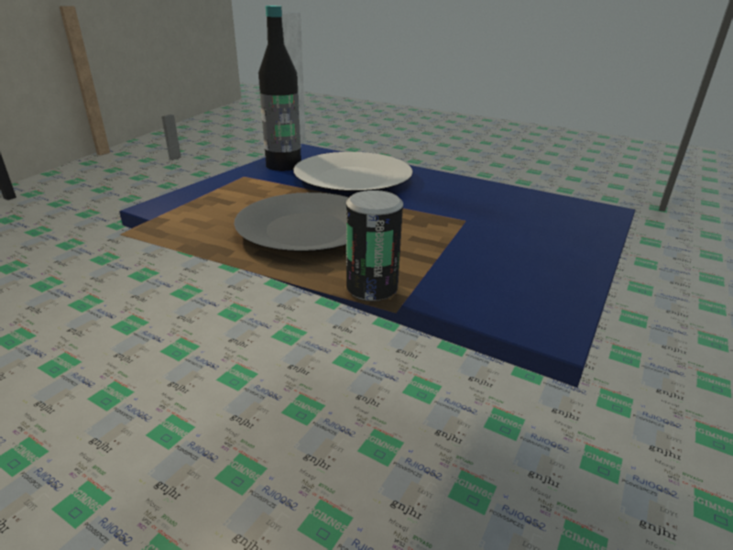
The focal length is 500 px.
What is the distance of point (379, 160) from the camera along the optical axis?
1058mm

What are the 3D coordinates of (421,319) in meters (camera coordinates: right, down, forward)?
(0.066, 0.054, 0.596)

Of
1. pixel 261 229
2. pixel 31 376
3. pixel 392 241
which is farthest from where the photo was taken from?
pixel 31 376

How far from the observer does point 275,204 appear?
0.832m

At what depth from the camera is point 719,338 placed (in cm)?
188.5

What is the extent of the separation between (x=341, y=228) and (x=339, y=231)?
11mm

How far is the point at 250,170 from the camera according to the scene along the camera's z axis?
1032 millimetres

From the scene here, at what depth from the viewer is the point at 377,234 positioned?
1.836ft

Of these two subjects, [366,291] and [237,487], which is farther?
[237,487]

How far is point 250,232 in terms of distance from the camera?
74.0 centimetres

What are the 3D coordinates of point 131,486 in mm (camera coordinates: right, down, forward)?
(-608, 547, 1282)

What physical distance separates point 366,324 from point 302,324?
0.244m

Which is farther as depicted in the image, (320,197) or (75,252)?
(75,252)

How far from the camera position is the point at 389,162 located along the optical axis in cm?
104.5

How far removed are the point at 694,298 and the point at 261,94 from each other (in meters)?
2.042

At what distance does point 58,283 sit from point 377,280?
2038mm

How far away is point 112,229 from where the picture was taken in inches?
102.38
